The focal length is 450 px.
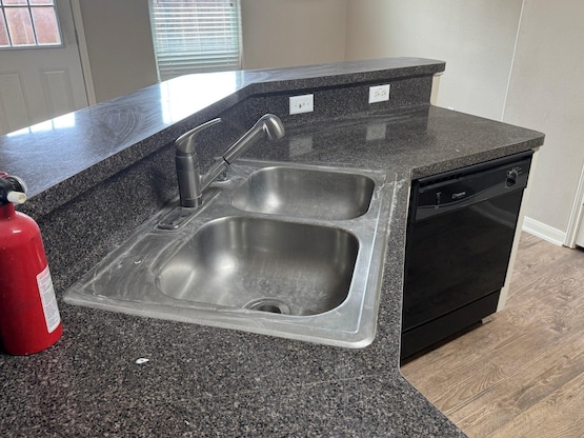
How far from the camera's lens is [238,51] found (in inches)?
172

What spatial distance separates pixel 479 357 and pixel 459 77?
7.42 ft

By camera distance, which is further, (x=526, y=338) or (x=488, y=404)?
(x=526, y=338)

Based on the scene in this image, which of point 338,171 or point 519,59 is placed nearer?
point 338,171

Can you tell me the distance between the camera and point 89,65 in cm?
369

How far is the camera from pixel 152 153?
1.10 meters

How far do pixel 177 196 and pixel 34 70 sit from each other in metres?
3.04

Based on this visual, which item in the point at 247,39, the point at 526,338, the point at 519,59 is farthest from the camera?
the point at 247,39

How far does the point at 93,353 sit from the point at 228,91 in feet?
3.51

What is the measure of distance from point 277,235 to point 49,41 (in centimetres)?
332

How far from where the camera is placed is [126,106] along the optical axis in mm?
1317

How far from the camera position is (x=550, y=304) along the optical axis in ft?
7.46

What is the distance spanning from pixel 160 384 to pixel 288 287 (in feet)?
1.80

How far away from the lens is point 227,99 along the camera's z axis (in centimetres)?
144

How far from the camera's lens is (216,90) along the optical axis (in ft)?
5.10

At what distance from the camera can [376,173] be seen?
140cm

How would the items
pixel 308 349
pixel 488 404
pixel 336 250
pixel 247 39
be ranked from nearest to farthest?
pixel 308 349 < pixel 336 250 < pixel 488 404 < pixel 247 39

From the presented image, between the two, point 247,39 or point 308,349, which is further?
point 247,39

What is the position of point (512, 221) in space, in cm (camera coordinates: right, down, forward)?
(91, 1, 183)

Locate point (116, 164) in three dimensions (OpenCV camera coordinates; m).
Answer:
(-0.36, -0.11, 0.92)

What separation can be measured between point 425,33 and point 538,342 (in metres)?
2.64

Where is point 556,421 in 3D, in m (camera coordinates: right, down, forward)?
(0.97, 0.74, 1.63)

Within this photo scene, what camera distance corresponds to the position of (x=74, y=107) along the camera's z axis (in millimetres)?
3776
